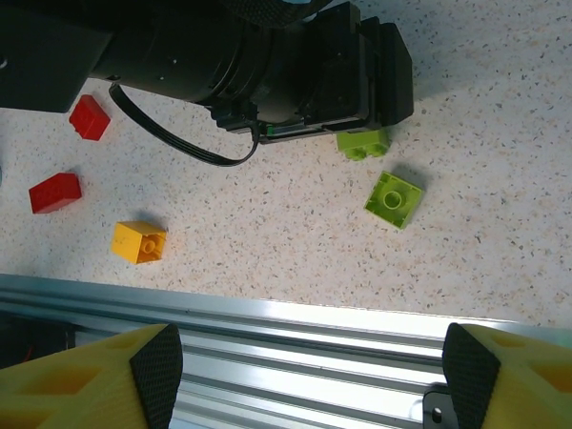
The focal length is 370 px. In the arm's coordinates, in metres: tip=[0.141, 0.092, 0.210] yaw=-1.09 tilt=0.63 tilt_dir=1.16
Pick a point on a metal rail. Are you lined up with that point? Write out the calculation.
Metal rail: pixel (270, 364)
Going straight down, the gripper lands at: (424, 252)
Gap right in the image: about -0.136 m
Gap up in the image: about -0.107 m
Image right, in the arm's axes = (cos(yaw), sin(yaw)) = (cos(-1.09), sin(-1.09)) = (0.462, -0.887)
Image up, in the arm's axes = (-sin(yaw), cos(yaw)) = (0.887, 0.462)
Move = gap right * image right + gap up * image up = -0.136 * (0.462, -0.887) + (-0.107) * (0.887, 0.462) = (-0.158, 0.071) m
Target = tip + move = (0.141, 0.092) + (-0.158, 0.071) = (-0.017, 0.163) m
Length of the move = sqrt((-0.158)^2 + 0.071^2) = 0.173 m
Lined up (within 0.02 m)? 0.173 >= 0.02, so no
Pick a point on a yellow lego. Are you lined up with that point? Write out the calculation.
Yellow lego: pixel (138, 242)
Going straight down, the gripper lands at: (424, 252)
Gap right in the image: about -0.261 m
Gap up in the image: about 0.003 m
Image right, in the arm's axes = (cos(yaw), sin(yaw)) = (cos(-1.09), sin(-1.09)) = (0.462, -0.887)
Image up, in the arm's axes = (-sin(yaw), cos(yaw)) = (0.887, 0.462)
Move = gap right * image right + gap up * image up = -0.261 * (0.462, -0.887) + 0.003 * (0.887, 0.462) = (-0.118, 0.233) m
Target = tip + move = (0.141, 0.092) + (-0.118, 0.233) = (0.023, 0.325) m
Length of the move = sqrt((-0.118)^2 + 0.233^2) = 0.261 m
Lined up (within 0.02 m)? 0.261 >= 0.02, so no
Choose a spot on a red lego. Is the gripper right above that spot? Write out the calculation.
Red lego: pixel (60, 190)
Going straight down, the gripper lands at: (424, 252)
Gap right in the image: about -0.398 m
Gap up in the image: about 0.059 m
Image right, in the arm's axes = (cos(yaw), sin(yaw)) = (cos(-1.09), sin(-1.09)) = (0.462, -0.887)
Image up, in the arm's axes = (-sin(yaw), cos(yaw)) = (0.887, 0.462)
Move = gap right * image right + gap up * image up = -0.398 * (0.462, -0.887) + 0.059 * (0.887, 0.462) = (-0.132, 0.380) m
Target = tip + move = (0.141, 0.092) + (-0.132, 0.380) = (0.009, 0.472) m
Length of the move = sqrt((-0.132)^2 + 0.380^2) = 0.402 m
Lined up (within 0.02 m)? 0.402 >= 0.02, so no
